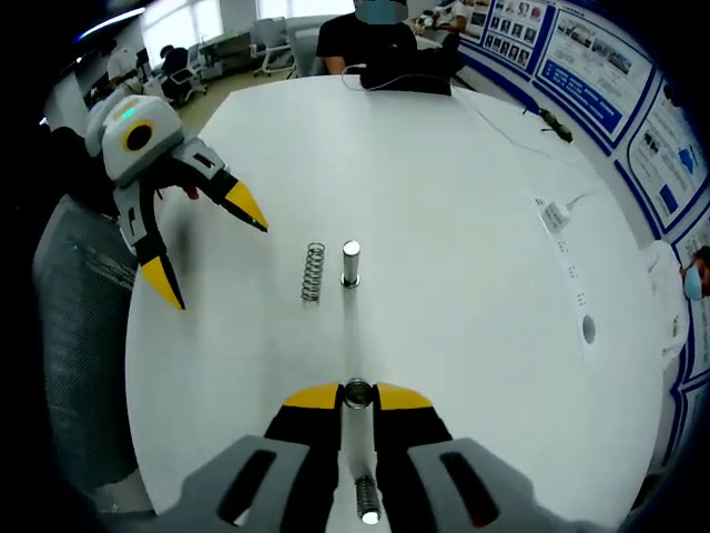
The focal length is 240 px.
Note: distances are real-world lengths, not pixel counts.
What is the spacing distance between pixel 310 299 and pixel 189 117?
3.217 m

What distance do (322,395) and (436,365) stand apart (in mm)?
129

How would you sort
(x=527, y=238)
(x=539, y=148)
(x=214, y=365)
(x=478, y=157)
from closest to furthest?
1. (x=214, y=365)
2. (x=527, y=238)
3. (x=478, y=157)
4. (x=539, y=148)

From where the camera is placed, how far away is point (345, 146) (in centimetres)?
29.4

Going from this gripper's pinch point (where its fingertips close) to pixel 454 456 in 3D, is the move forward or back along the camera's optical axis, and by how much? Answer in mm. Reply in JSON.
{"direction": "back", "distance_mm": 80}

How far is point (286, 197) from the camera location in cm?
24.8

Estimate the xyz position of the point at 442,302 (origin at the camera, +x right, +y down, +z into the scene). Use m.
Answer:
(0.077, 0.026, 0.205)

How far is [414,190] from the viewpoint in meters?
0.261

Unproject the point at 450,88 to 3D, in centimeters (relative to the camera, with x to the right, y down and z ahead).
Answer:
(23.4, -47.2, 41.9)

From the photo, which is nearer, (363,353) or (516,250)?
(363,353)

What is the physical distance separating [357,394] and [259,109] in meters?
0.502

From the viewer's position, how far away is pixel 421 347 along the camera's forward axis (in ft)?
0.615

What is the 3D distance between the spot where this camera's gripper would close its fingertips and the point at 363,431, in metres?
0.070

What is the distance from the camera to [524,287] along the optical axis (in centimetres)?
21.6

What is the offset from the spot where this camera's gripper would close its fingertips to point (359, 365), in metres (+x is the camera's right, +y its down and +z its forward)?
(-0.003, 0.012, 0.053)

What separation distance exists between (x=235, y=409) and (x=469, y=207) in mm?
329

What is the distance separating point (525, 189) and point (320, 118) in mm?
360

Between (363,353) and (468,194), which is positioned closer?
(363,353)

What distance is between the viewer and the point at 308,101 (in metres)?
0.361

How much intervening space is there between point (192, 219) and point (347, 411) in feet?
0.903

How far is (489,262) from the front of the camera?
226mm

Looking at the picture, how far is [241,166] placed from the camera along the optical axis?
0.893 feet

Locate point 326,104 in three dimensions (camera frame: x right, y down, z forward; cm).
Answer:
(-6.0, -31.9, 35.4)

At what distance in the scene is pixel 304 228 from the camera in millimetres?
231

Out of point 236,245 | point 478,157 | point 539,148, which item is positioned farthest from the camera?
point 539,148

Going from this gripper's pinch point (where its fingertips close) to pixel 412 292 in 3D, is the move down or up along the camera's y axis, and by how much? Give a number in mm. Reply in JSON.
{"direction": "up", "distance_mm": 45}
